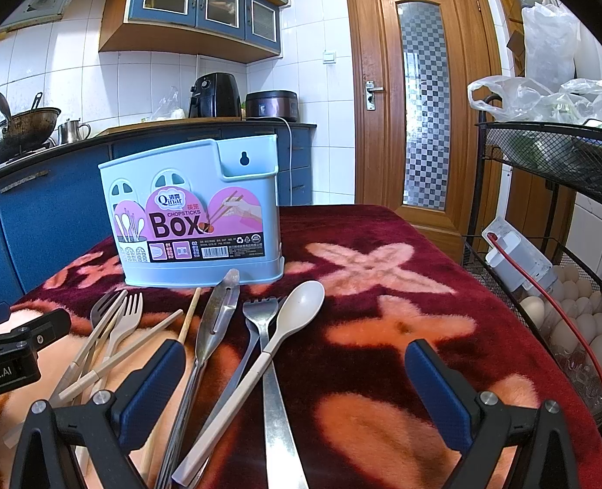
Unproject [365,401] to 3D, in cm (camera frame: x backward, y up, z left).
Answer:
(-11.8, -8.0, -3.4)

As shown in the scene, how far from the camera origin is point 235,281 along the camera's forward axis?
229mm

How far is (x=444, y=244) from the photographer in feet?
4.599

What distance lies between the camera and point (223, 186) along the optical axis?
22.3 cm

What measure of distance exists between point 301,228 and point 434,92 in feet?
4.330

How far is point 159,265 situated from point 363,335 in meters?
0.209

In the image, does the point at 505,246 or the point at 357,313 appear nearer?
the point at 357,313

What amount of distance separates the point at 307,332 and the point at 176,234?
0.509 feet

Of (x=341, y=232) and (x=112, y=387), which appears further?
(x=341, y=232)

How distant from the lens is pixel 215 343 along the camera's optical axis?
0.158 meters

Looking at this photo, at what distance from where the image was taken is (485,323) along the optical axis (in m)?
0.163

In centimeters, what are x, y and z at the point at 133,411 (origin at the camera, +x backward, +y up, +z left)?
(-5.6, -4.9, 5.0)

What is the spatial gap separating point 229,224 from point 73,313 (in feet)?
0.609

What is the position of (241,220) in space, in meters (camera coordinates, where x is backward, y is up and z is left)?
(-0.237, 0.022, 0.053)

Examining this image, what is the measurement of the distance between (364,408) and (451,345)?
3.07 inches

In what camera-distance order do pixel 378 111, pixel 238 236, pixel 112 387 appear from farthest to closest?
pixel 378 111 → pixel 238 236 → pixel 112 387

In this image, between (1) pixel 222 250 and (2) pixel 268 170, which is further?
(2) pixel 268 170

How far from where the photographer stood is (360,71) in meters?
1.273

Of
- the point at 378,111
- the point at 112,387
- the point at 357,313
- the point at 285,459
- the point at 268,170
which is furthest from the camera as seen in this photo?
the point at 378,111

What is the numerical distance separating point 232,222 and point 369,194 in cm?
141.0

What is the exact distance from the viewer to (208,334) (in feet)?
0.541

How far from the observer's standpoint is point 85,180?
0.541 meters

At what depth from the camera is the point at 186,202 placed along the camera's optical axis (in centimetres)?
22.1
